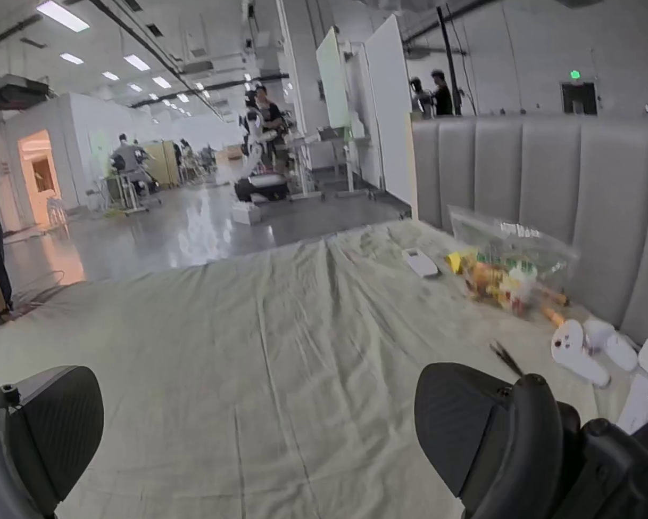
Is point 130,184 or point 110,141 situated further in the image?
point 110,141

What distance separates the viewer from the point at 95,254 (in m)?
2.811

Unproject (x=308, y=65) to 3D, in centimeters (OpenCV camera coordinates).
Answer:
(-14.9, -359.8, 490.5)

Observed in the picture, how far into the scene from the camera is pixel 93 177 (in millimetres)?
5170

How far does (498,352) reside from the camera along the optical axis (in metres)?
0.447

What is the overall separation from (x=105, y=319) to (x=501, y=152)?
41.45 inches

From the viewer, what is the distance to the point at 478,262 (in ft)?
1.744

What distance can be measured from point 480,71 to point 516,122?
25.985 feet

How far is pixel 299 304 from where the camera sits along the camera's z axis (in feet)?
2.160

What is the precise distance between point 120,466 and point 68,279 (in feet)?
9.353

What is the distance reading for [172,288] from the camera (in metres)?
0.776

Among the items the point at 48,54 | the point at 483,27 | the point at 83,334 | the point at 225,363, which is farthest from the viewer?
the point at 483,27

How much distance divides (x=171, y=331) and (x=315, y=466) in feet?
1.405

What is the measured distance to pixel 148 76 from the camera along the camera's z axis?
541.8 cm

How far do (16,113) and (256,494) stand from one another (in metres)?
8.502

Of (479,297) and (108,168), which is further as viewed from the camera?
(108,168)

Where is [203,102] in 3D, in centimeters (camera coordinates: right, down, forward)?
(-262.9, -357.5, 582.0)

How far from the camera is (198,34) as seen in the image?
543.6 cm

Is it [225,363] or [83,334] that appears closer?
[225,363]

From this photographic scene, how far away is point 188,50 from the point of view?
554.5cm

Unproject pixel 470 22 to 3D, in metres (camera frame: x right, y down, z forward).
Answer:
(4.100, -5.635, 5.560)

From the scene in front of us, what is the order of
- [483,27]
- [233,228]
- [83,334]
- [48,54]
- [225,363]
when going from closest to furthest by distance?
1. [225,363]
2. [83,334]
3. [233,228]
4. [48,54]
5. [483,27]

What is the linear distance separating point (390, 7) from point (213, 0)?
6586 mm
